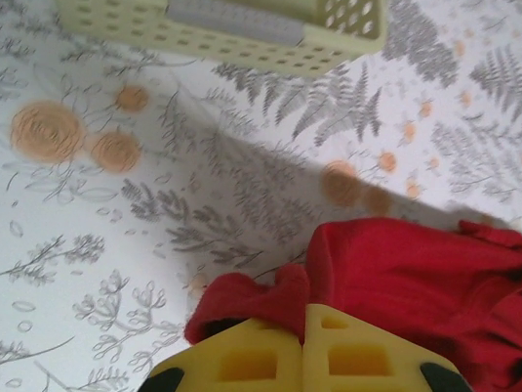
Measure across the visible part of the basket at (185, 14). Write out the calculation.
Real size: about 20.4 cm
Opposite edges: (60, 12), (383, 12)
Size in the image = 383 - 60 = 323 px
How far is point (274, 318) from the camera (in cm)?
8.1
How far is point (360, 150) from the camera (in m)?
0.341
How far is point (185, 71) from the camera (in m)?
0.282
